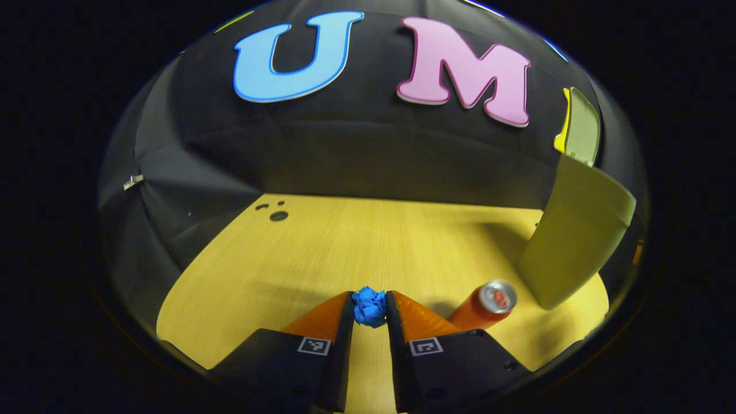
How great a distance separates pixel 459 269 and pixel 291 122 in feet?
1.739

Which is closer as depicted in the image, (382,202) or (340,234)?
(340,234)

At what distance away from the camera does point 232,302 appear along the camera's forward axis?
216 millimetres

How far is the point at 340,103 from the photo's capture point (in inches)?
13.35

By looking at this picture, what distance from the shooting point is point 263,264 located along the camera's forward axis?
1.018 feet

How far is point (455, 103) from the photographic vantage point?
0.308 meters

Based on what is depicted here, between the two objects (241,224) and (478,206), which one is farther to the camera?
(478,206)

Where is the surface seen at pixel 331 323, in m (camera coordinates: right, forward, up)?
(-0.021, 0.087, -0.073)

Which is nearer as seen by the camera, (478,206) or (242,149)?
(242,149)

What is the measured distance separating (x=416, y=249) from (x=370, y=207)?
21.0 cm

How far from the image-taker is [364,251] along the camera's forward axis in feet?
1.213

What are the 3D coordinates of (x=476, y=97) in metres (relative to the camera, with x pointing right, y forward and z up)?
(0.251, 0.283, 0.299)

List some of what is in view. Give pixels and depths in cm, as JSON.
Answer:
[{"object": "desktop", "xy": [322, 241], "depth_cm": 39.0}]

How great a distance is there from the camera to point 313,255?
1.145ft

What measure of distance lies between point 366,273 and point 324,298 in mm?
92

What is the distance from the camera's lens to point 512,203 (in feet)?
1.610

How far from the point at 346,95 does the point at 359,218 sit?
0.343m

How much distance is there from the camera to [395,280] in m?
0.303
